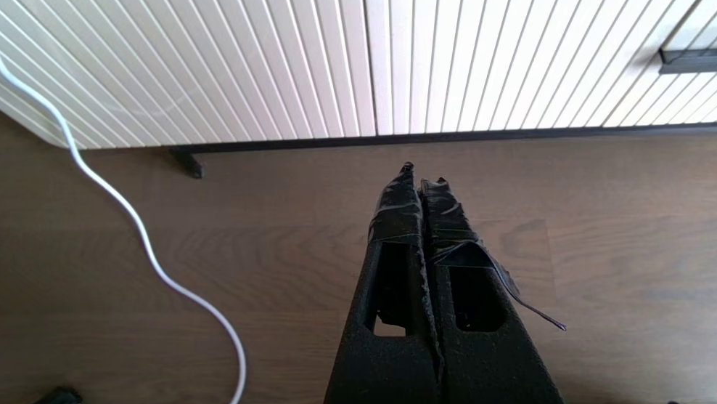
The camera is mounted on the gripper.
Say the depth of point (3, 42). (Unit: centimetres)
46.8 cm
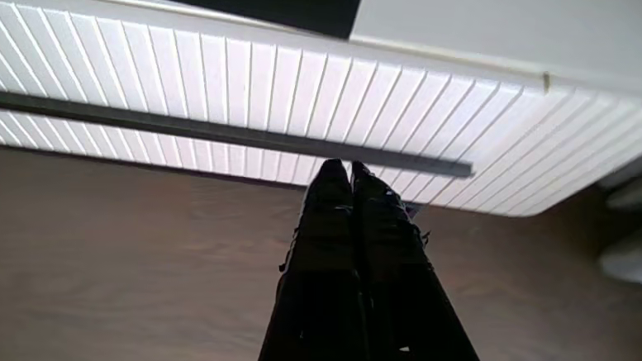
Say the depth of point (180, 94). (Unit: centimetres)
52.2 cm
